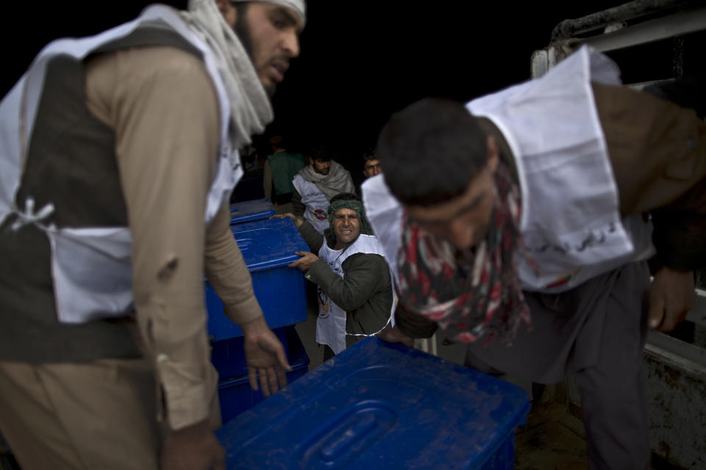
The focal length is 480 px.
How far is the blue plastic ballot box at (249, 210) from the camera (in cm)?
332.2
